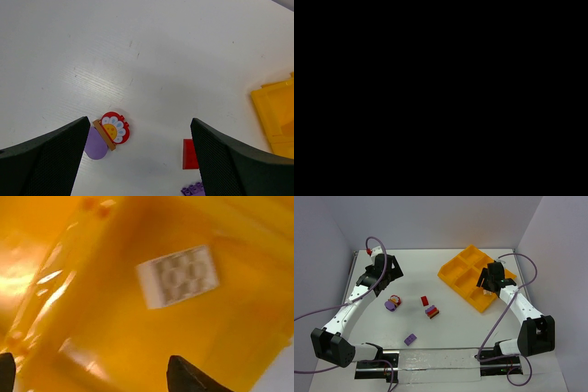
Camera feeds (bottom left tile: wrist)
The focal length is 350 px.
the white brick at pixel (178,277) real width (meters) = 0.031
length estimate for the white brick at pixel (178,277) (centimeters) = 5.2
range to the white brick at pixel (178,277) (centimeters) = 23.1
